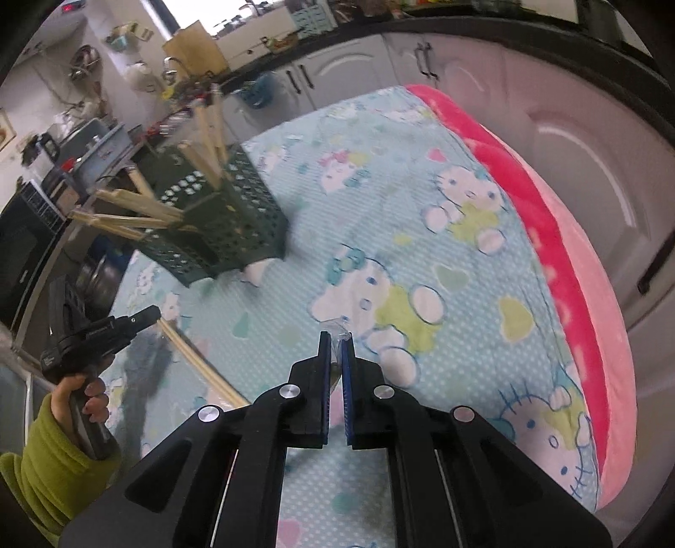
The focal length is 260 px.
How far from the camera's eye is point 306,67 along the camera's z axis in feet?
2.756

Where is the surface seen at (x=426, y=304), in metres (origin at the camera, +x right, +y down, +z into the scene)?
(0.072, 0.023, 0.194)

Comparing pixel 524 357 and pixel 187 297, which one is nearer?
pixel 524 357

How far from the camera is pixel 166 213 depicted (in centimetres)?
22.3

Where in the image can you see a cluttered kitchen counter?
[85,139]

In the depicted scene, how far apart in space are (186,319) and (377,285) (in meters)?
0.244

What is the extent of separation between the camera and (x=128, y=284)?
433mm

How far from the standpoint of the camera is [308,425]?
0.219ft

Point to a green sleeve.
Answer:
(55, 464)

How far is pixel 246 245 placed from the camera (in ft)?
0.900

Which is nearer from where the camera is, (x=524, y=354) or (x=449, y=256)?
(x=524, y=354)

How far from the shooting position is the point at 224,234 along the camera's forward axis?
0.257m

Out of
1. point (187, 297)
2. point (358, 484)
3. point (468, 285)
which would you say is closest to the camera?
point (358, 484)

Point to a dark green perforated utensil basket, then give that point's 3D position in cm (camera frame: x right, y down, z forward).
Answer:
(228,224), at (-10.9, -5.3, 24.3)

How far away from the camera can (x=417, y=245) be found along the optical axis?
8.98 inches

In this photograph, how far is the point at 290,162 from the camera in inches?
16.24

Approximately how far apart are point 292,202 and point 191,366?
0.245 m

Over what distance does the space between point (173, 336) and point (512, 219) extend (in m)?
0.404

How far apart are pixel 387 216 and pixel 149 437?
0.387 metres

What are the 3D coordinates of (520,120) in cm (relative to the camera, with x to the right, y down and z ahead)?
(31.1, -26.1, 29.0)

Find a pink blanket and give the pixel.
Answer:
(570,253)
